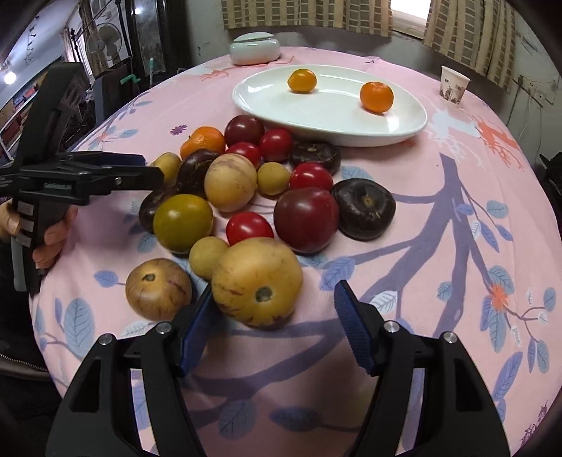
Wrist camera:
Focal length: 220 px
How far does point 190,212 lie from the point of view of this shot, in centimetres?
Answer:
12.7 centimetres
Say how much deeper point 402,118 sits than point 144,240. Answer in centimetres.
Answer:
7.5 centimetres
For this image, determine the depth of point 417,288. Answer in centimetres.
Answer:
11.7 centimetres
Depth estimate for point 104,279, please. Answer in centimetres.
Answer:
13.1 centimetres
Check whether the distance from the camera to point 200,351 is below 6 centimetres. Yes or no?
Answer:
no
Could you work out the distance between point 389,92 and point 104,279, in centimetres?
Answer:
36.5 centimetres
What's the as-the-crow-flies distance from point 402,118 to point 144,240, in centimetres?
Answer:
32.3 centimetres
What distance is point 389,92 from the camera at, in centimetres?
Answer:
21.0 centimetres
